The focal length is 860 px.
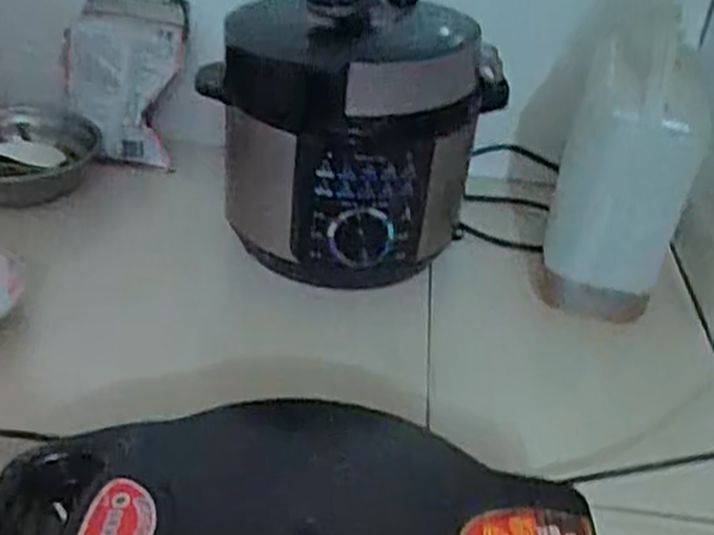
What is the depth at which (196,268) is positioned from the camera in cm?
102.6

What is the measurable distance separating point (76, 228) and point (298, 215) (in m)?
0.350

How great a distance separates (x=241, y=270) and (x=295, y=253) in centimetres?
10.9

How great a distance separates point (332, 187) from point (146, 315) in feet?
1.309

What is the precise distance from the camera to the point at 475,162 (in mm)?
1121

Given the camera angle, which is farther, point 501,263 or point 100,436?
point 501,263

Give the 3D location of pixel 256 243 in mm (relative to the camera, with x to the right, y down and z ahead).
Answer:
(-108, -26, 921)

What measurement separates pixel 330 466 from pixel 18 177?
24.35 inches

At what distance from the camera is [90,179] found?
1.009 meters

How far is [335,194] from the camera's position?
82.4 cm

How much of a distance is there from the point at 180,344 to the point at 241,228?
24.9 cm

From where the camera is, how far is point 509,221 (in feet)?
3.876

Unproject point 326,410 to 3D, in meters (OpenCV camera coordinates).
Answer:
(-0.022, 0.106, 0.637)

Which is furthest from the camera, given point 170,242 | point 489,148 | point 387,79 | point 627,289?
point 489,148

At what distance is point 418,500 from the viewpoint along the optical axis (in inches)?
21.19

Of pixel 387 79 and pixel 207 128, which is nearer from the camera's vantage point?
pixel 387 79

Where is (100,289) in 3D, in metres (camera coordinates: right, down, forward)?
(-0.329, 0.029, 1.099)

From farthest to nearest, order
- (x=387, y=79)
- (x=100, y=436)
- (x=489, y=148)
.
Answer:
1. (x=489, y=148)
2. (x=387, y=79)
3. (x=100, y=436)

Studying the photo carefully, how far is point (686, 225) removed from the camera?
0.868 m

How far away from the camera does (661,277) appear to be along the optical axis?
0.908m

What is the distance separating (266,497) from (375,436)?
3.77 inches

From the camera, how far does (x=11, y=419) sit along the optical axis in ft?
2.445
